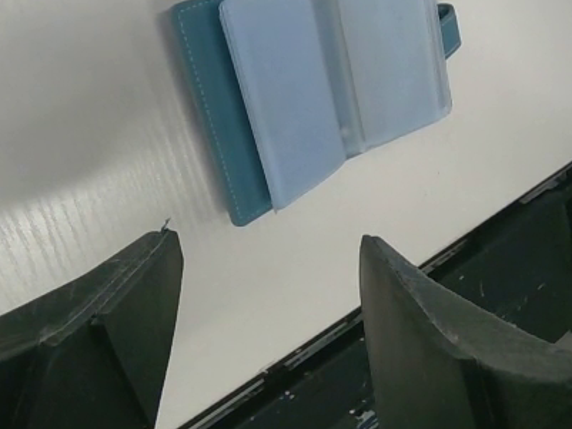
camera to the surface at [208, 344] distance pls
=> approximately 28.8 cm
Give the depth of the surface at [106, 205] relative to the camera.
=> approximately 24.2 cm
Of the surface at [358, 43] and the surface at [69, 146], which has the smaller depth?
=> the surface at [69, 146]
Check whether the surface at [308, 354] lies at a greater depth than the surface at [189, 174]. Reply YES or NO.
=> YES
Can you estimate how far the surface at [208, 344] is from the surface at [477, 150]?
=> approximately 20.8 cm
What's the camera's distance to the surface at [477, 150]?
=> approximately 36.0 cm
